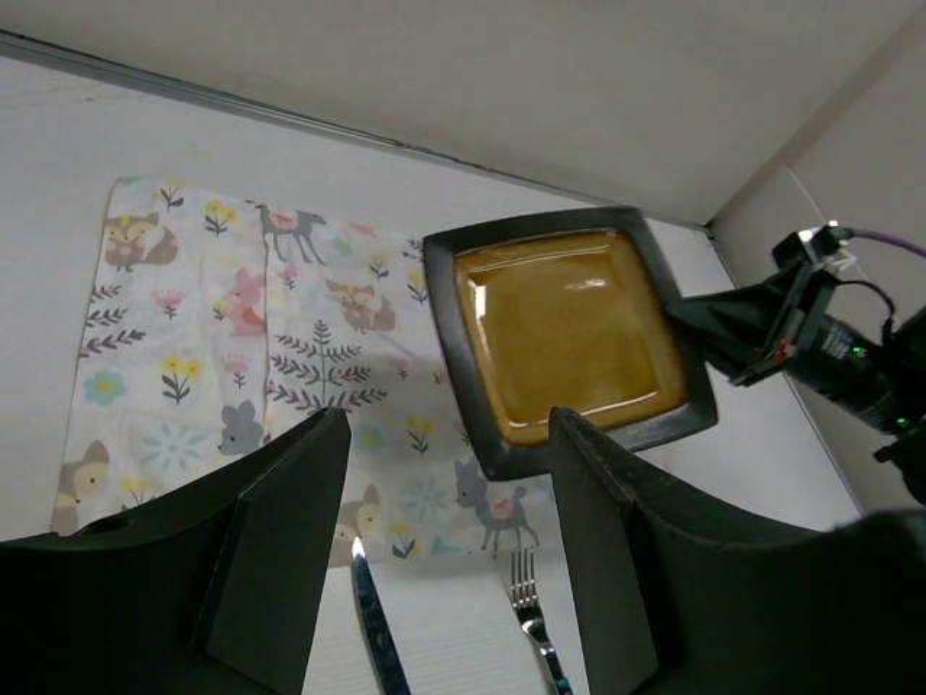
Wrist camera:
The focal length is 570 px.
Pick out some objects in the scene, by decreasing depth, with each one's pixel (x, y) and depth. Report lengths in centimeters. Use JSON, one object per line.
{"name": "animal print cloth", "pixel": [216, 325], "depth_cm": 46.0}
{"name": "silver fork", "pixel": [524, 598], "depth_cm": 45.7}
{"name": "table knife", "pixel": [384, 653], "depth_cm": 38.3}

